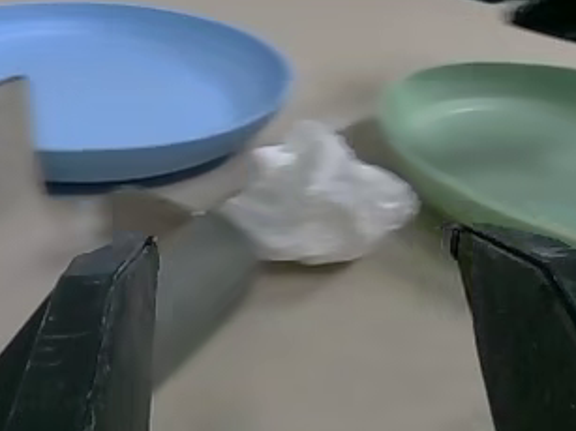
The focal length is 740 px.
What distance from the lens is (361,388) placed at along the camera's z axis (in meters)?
0.205

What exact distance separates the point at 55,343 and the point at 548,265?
52 mm

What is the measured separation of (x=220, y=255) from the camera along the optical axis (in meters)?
0.211

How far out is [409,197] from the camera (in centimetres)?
23.9

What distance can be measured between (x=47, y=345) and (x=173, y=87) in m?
0.302

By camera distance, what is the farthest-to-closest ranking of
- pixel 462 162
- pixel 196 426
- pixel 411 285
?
1. pixel 462 162
2. pixel 411 285
3. pixel 196 426

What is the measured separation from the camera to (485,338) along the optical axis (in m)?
0.099

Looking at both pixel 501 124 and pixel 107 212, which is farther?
pixel 501 124

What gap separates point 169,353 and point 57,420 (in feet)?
0.429

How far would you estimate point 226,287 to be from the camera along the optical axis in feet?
0.688

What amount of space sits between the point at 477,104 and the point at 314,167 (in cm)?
18.3

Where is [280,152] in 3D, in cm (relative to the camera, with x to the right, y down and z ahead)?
(-0.3, -2.0, 23.2)

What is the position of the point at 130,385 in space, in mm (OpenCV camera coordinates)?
(-17, 18, 79)

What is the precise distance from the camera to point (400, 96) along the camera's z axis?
1.131ft

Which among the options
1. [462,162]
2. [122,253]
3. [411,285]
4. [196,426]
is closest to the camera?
[122,253]

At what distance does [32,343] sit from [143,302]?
23 mm

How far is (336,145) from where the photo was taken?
0.226 metres

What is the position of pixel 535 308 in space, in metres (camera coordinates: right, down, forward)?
(0.026, 0.010, 0.082)

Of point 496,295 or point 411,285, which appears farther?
point 411,285

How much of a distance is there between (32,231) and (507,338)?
18.9 cm

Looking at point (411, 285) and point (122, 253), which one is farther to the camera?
point (411, 285)

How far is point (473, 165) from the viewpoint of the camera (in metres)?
0.330

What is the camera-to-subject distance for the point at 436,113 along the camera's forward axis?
1.215 feet
